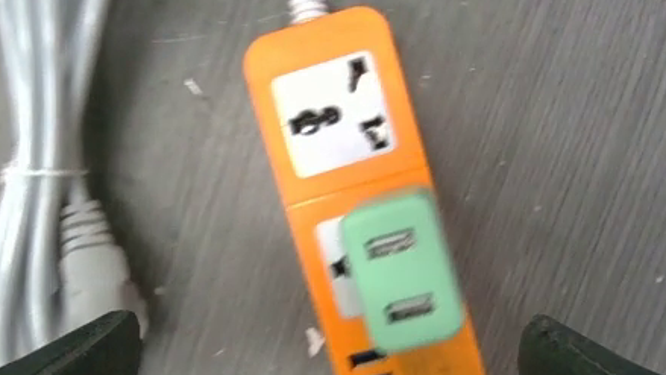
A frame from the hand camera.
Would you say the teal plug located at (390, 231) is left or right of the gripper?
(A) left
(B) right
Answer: (B)
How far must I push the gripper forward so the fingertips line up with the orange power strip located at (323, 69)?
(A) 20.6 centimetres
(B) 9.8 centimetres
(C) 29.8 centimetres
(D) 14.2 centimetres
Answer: (B)
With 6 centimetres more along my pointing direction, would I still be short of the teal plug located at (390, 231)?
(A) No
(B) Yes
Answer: (A)
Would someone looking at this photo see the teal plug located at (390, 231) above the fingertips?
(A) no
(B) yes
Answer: (B)
